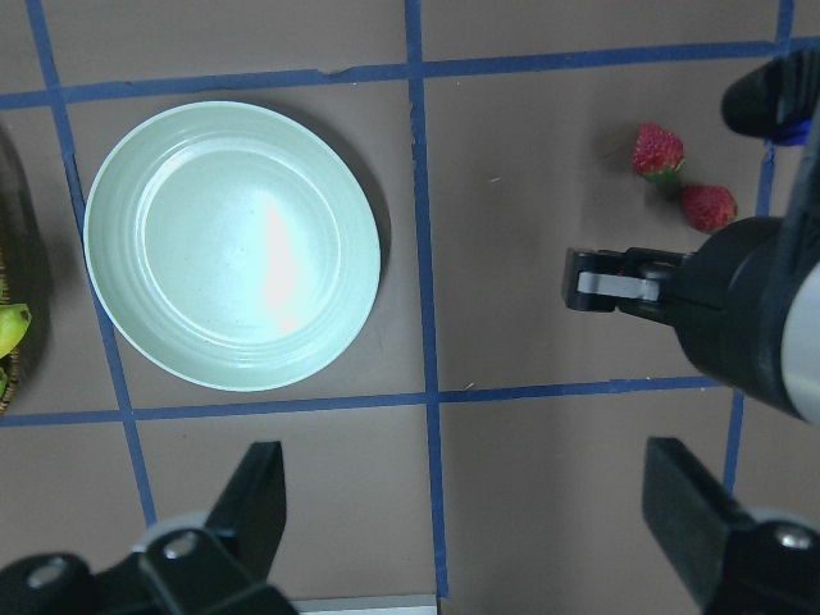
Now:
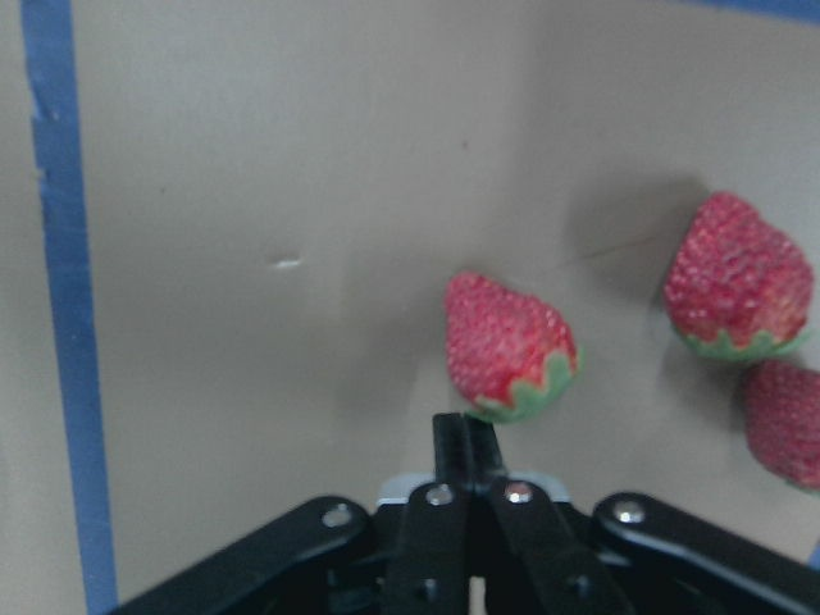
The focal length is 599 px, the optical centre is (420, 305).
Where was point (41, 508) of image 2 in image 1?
[408, 299]
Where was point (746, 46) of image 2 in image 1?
[640, 72]
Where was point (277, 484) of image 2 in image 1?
[498, 275]
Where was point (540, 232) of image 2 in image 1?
[583, 151]
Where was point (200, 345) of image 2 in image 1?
[466, 217]
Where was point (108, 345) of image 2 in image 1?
[434, 222]
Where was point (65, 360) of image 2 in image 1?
[419, 231]
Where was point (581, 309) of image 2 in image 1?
[605, 178]
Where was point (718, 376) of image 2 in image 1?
[669, 197]
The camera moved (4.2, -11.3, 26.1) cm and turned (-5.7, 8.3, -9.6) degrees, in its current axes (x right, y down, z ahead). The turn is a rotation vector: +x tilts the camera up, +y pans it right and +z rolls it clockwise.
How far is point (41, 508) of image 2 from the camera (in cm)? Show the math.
In image 1: (408, 299)
Lens distortion: small
With the camera's turn undone = (408, 299) rotated by (5.7, -8.3, 9.6) degrees = (327, 230)
Parallax in x = 327 - 41 = 286 px
Pixels from centre = 327 - 420 = -93 px
Depth = (focal length · move right - pixels from centre · move ahead) / parallax = (599 · 4.2 - (-93) · 26.1) / 286 = (2515.8 - (-2427.3)) / 286 = 4943.1 / 286 = 17.3 cm
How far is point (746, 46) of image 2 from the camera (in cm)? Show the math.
In image 1: (640, 72)
Lens distortion: small
With the camera's turn undone = (640, 72) rotated by (5.7, -8.3, 9.6) degrees = (593, 47)
Parallax in x = 593 - 746 = -153 px
Pixels from centre = 593 - 420 = 173 px
Depth = (focal length · move right - pixels from centre · move ahead) / parallax = (599 · 4.2 - 173 · 26.1) / (-153) = (2515.8 - 4515.3) / (-153) = -1999.5 / (-153) = 13.1 cm
